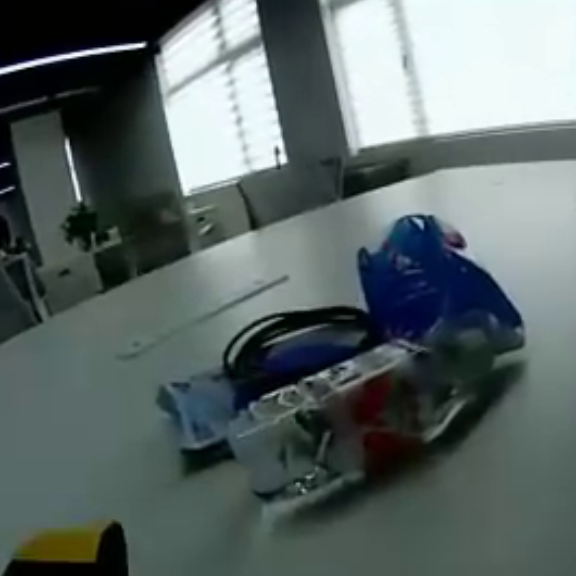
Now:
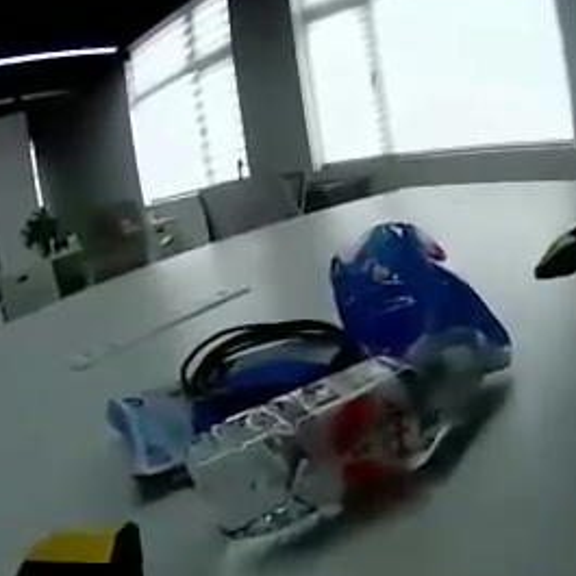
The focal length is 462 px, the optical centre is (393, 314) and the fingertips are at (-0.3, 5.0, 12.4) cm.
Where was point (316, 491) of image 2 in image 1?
[340, 459]
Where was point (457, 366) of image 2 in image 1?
[470, 347]
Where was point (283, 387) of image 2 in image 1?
[313, 369]
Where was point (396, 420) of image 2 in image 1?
[412, 397]
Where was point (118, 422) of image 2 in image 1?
[167, 404]
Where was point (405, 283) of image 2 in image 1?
[425, 271]
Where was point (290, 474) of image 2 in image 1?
[315, 445]
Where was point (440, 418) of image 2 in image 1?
[453, 394]
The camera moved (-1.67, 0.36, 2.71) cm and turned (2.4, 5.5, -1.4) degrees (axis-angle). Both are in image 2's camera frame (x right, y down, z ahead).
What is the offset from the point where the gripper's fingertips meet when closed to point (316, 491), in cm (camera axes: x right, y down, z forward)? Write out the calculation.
Same point in image 1: (340, 459)
Lens distortion: too large to triangulate
Estimated depth ≈ 20.4 cm
Right of the camera ≈ -3.6 cm
Down from the camera ≈ 8.3 cm
From the fingertips = (right, down, depth) − fingertips = (-3.6, 8.3, 20.4) − (-0.3, 5.0, 12.4) = (-3.3, 3.3, 8.0) cm
Would closing now pinch that exact spot? no
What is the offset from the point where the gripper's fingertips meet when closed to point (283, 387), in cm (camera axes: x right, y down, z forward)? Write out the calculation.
Same point in image 1: (313, 369)
Lens distortion: too large to triangulate
Estimated depth ≈ 30.5 cm
Right of the camera ≈ -7.4 cm
Down from the camera ≈ 5.0 cm
From the fingertips = (right, down, depth) − fingertips = (-7.4, 5.0, 30.5) − (-0.3, 5.0, 12.4) = (-7.1, 0.0, 18.1) cm
Would closing now pinch that exact spot? no
